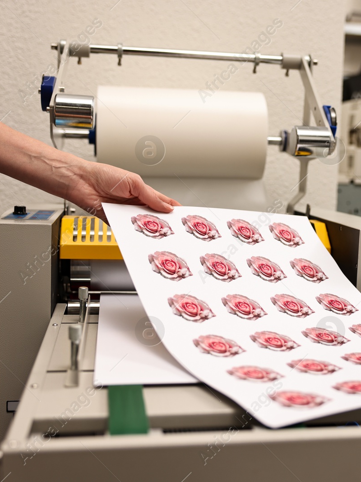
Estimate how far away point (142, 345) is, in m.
0.605
